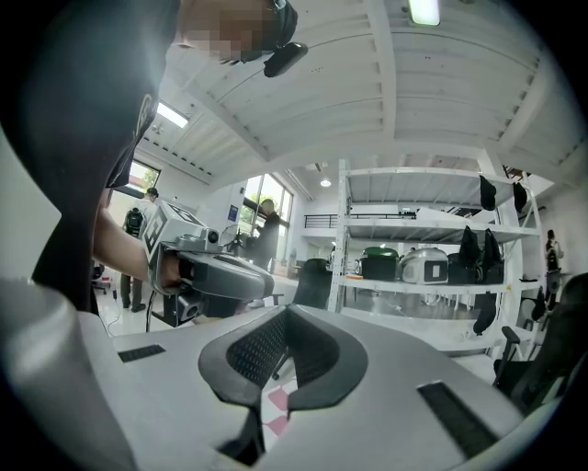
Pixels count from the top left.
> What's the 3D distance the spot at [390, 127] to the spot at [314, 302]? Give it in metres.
approx 2.378 m
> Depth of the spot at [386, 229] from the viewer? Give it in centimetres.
About 102.6 cm.
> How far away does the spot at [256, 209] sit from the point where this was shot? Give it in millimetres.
Maybe 5357 mm.
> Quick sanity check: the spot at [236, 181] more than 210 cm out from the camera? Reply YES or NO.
YES
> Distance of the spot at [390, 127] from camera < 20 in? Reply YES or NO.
NO
